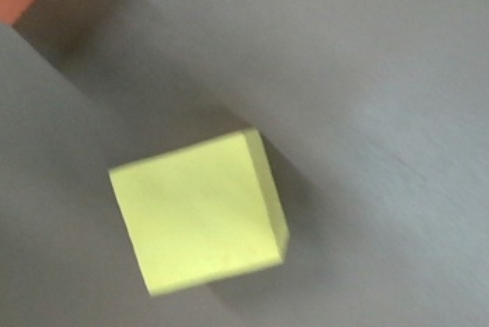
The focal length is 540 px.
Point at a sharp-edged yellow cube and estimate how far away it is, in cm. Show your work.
Location: (202, 212)
Endpoints: (183, 148), (222, 278)
Apparent span = √((222 − 183)² + (278 − 148)²) = 136 px
Physical span ≈ 6.0 cm
Distance = focal length × physical span ÷ apparent span = 540 × 6.0 ÷ 136 = 23.8 cm
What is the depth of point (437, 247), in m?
0.30
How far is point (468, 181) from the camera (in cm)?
29.8
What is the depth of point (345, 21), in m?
0.29
